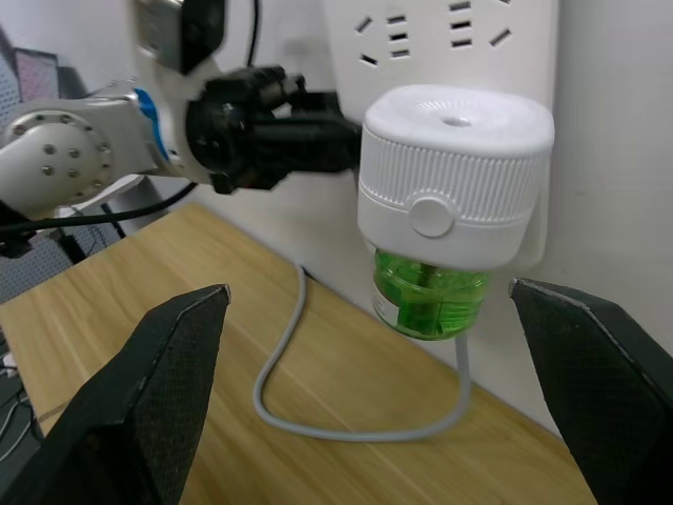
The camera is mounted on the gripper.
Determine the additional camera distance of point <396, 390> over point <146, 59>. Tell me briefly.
19.2 cm farther.

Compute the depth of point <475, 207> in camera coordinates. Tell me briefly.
That's 12.3 cm.

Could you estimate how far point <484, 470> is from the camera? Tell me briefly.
32.5 cm from the camera.

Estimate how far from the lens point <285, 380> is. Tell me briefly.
Point <285, 380> sits about 40.7 cm away.

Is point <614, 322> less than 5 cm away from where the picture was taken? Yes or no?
no

